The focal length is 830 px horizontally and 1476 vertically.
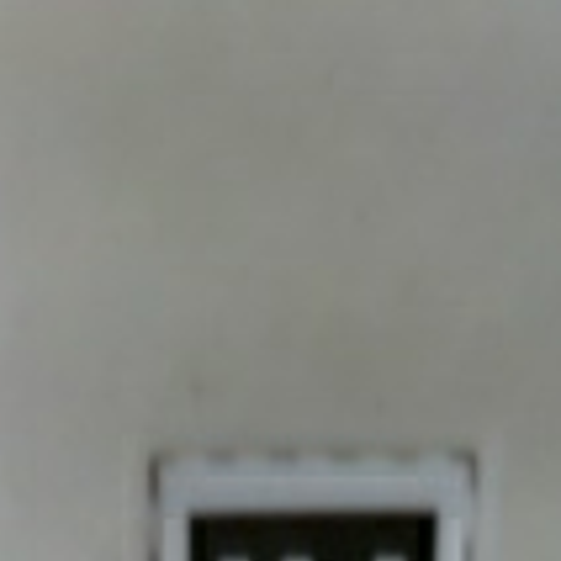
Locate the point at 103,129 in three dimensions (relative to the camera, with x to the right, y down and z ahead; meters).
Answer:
(-0.013, -0.006, 0.063)

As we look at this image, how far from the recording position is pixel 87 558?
0.220ft

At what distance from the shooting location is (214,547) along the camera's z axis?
0.068 meters

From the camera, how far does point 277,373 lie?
6.7 centimetres

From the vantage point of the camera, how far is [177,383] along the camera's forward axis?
0.066 m

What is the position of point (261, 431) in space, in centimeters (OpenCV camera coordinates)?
(-0.1, 0.7, 6.7)

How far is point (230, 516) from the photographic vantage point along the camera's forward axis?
0.223 feet

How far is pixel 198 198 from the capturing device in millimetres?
64

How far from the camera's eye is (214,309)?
6.6 cm

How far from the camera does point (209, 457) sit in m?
0.067

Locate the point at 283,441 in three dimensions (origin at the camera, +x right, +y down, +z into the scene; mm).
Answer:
(0, 7, 68)

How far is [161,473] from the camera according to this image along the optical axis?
2.63 inches
